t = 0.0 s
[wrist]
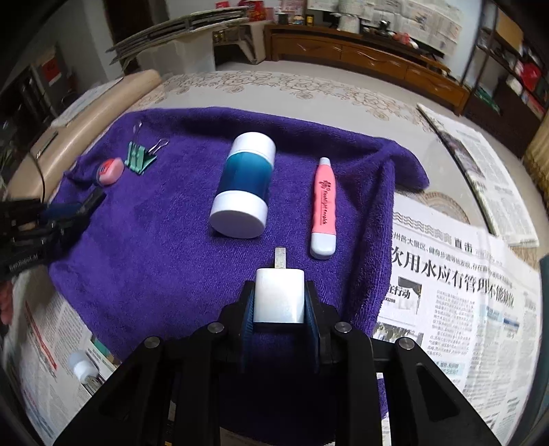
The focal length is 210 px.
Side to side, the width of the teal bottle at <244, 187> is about 3.3 cm.
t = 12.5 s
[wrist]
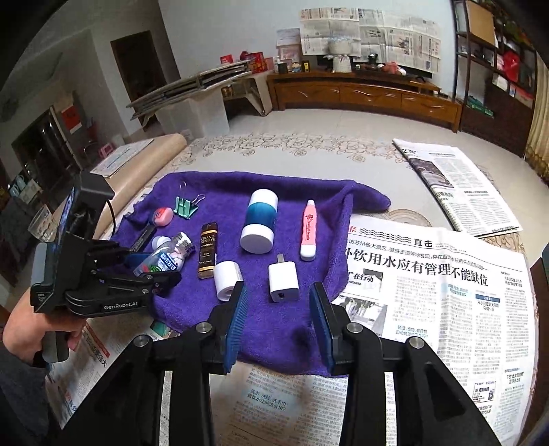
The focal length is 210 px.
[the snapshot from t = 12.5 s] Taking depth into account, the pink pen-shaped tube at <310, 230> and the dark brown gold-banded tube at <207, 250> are 12.4 cm apart.
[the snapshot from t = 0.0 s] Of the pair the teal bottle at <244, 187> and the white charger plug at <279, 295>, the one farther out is the teal bottle.
